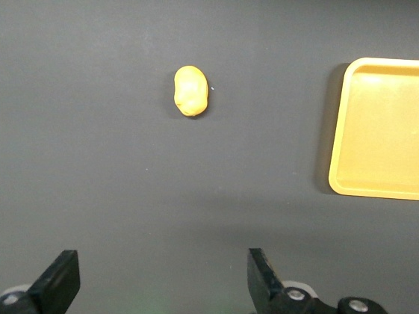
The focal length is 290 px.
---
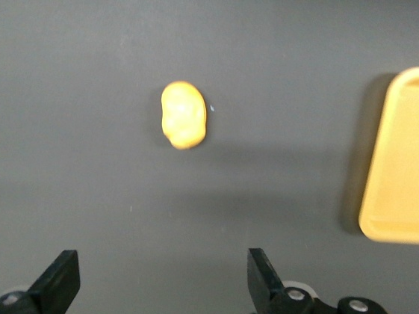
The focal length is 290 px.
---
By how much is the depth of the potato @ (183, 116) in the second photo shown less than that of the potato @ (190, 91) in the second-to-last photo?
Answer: 13.8 cm
